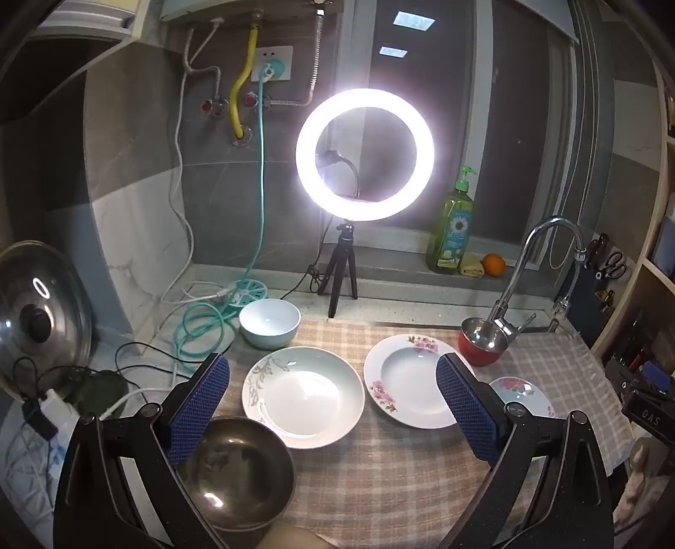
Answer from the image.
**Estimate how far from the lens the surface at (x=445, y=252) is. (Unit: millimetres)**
606 millimetres

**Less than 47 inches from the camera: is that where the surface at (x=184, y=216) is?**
yes

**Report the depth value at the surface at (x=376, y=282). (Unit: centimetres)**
65.5 centimetres

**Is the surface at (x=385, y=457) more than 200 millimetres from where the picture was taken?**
yes

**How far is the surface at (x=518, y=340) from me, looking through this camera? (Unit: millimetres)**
508 millimetres

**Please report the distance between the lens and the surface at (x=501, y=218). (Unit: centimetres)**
71.1 centimetres

